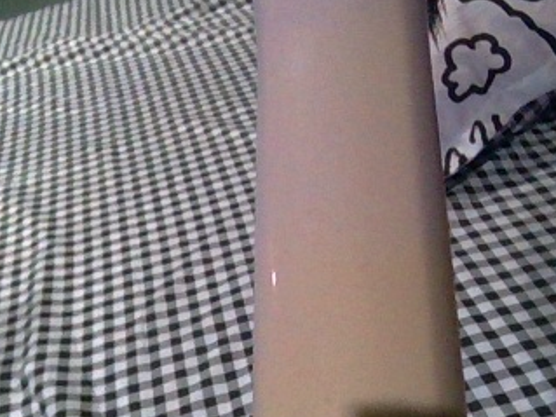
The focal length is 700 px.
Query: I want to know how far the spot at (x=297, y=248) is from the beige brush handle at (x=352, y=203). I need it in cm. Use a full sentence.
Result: The vector from the spot at (x=297, y=248) to the beige brush handle at (x=352, y=203) has a length of 0.8 centimetres.
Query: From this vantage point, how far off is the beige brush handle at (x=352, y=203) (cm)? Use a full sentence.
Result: The distance between the lens and the beige brush handle at (x=352, y=203) is 8.2 centimetres.
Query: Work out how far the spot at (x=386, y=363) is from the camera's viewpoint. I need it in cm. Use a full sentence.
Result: Relative to the camera, the spot at (x=386, y=363) sits at a depth of 7.3 centimetres.
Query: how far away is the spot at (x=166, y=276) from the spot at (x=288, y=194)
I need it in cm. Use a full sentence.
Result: The segment joining the spot at (x=288, y=194) and the spot at (x=166, y=276) has a length of 62.7 centimetres.
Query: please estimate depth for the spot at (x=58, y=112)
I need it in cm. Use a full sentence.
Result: From where the picture was taken, the spot at (x=58, y=112) is about 108.2 centimetres away.
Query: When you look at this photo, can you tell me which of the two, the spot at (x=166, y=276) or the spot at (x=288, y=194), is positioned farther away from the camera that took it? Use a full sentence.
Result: Seen from the camera, of the spot at (x=166, y=276) and the spot at (x=288, y=194) the further one is the spot at (x=166, y=276).
